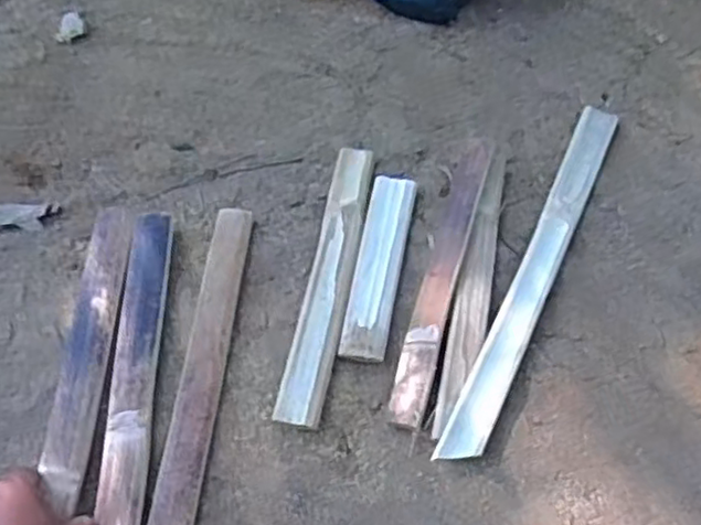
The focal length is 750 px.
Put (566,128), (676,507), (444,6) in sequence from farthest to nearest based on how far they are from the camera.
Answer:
(444,6) > (566,128) > (676,507)

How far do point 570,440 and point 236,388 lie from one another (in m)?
0.279

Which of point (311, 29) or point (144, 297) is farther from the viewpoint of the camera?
point (311, 29)

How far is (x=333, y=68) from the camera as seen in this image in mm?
838

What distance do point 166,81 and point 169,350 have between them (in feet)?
1.090

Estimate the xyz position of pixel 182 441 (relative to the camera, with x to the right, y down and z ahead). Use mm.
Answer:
(-130, 140, 589)

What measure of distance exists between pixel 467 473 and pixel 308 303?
199 mm

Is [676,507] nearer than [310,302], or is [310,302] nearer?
[676,507]

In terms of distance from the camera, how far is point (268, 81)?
2.737 feet

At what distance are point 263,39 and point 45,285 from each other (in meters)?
0.377

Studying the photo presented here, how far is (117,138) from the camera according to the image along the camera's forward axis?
2.622 feet

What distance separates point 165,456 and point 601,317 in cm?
38.9

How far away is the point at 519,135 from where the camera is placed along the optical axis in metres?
0.781

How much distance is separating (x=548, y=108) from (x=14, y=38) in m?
0.607

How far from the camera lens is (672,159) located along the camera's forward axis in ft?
2.476

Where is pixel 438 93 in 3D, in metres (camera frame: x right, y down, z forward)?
(0.097, -0.185, 0.822)

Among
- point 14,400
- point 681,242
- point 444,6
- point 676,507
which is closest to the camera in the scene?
point 676,507

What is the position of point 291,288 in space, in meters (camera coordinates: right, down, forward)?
(-0.053, 0.024, 0.690)

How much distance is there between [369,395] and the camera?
2.079ft

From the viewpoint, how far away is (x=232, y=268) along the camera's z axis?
685 mm

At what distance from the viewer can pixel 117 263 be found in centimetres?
68.2

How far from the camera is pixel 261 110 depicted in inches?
31.74

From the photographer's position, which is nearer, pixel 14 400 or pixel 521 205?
pixel 14 400
